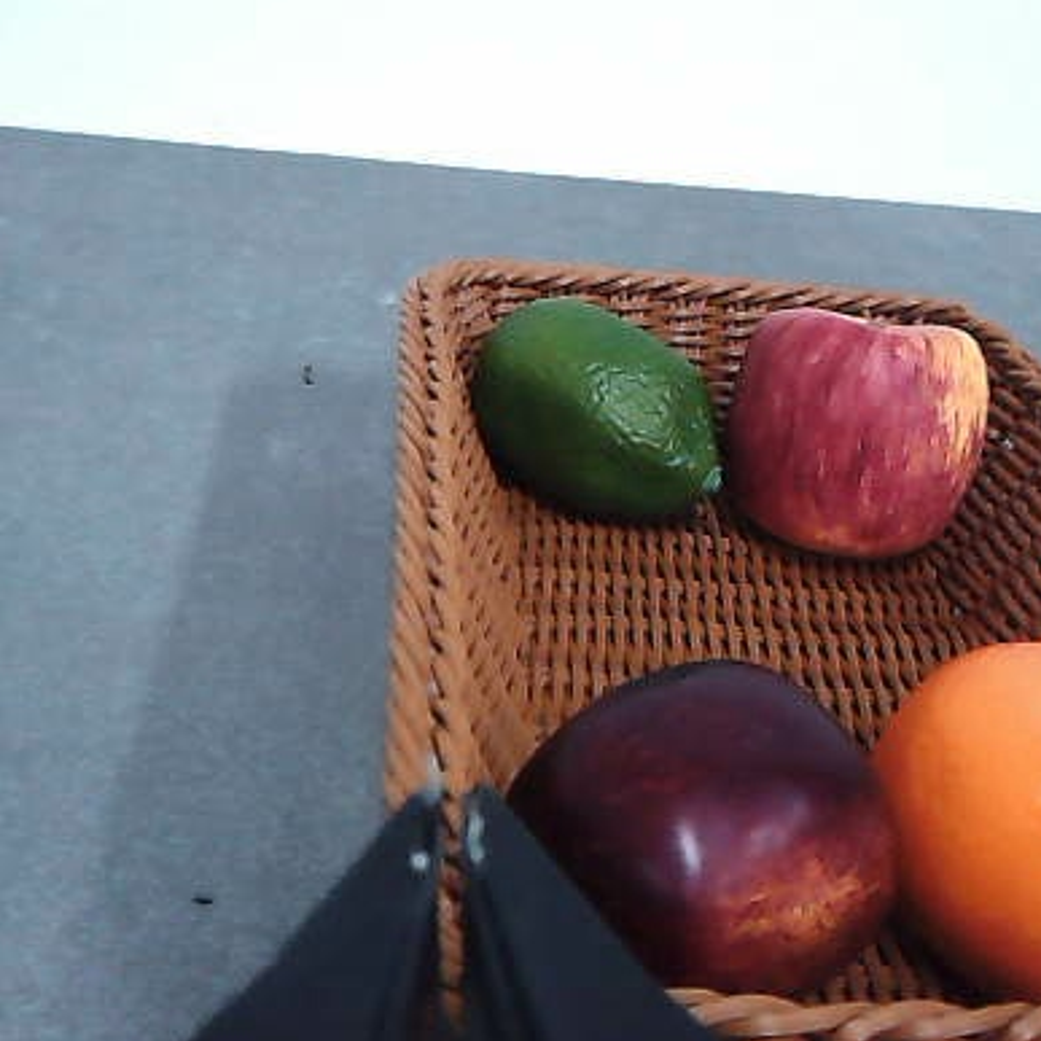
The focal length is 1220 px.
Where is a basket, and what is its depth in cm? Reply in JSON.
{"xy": [525, 609], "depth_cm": 33.5}
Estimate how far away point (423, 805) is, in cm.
12.3
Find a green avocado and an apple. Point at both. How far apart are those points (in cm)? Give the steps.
Green avocado: pixel (593, 412), depth ≈ 34.8 cm
Apple: pixel (854, 420), depth ≈ 33.0 cm
Difference in the image plane ≈ 6.8 cm
Depth difference = 34.8 - 33.0 = 1.8 cm
Distance = sqrt(difference in the image plane^2 + depth difference^2) = sqrt(6.8^2 + 1.8^2) = 7.0 cm
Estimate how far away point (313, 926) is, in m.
0.097
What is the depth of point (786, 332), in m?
0.349
